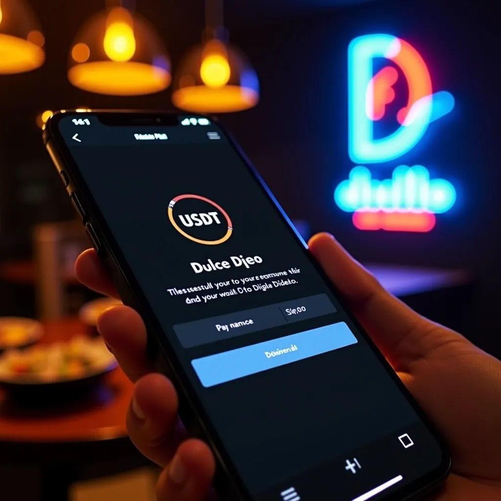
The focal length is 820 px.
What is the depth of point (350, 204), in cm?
430.9
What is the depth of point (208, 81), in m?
3.084
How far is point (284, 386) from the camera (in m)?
1.416
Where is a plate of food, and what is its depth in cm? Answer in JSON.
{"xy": [96, 310], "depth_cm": 262.7}
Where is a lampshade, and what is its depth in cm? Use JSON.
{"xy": [119, 56], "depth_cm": 265.5}
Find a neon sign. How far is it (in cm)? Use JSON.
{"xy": [412, 123], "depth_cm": 390.1}
